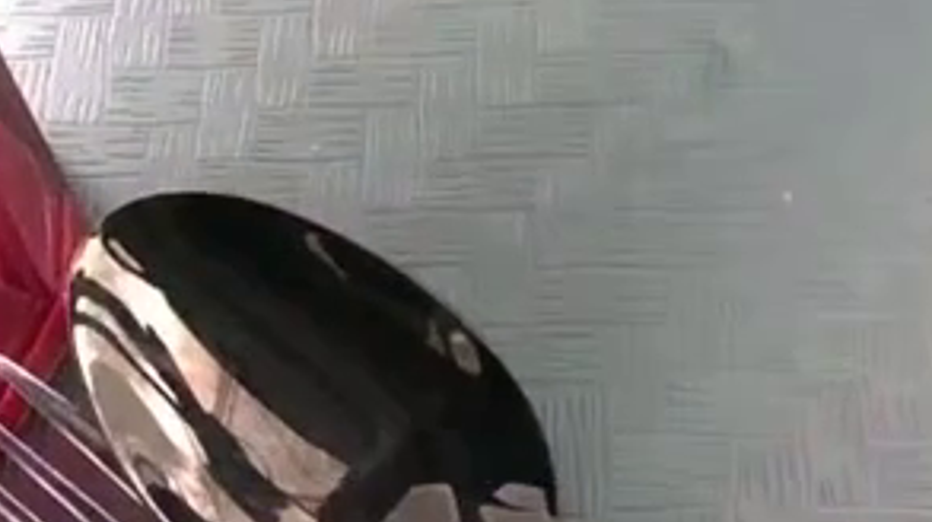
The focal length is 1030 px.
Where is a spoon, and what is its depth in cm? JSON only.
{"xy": [300, 389], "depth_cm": 11.7}
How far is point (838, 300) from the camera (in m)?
0.15
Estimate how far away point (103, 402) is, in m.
0.12
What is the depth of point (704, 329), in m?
0.15
